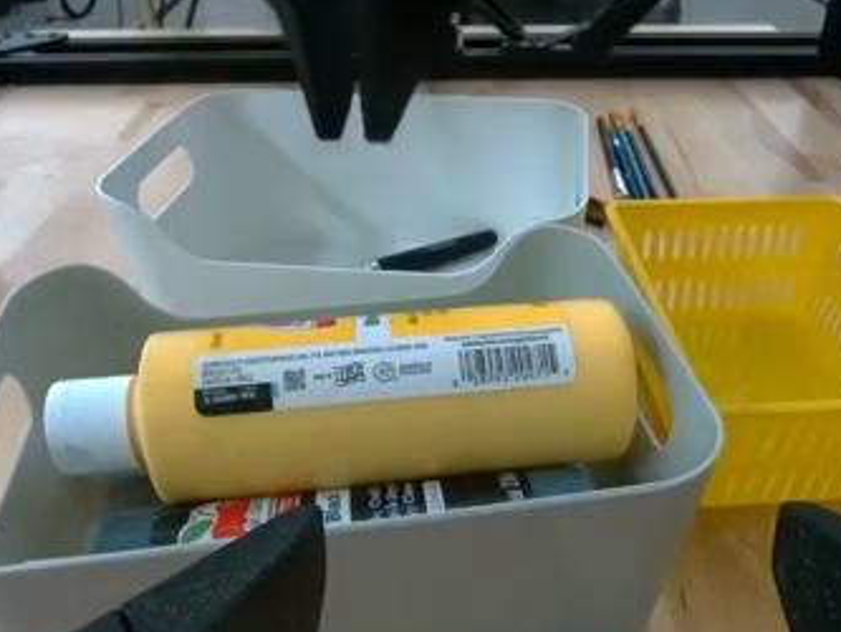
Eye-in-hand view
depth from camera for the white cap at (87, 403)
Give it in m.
0.226 m

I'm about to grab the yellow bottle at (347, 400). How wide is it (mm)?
46 mm

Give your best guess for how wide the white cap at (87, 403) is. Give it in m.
0.024 m

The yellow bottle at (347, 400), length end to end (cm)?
16.6 cm

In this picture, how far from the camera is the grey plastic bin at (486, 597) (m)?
0.205 m

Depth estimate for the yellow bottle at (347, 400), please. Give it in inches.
8.7 in

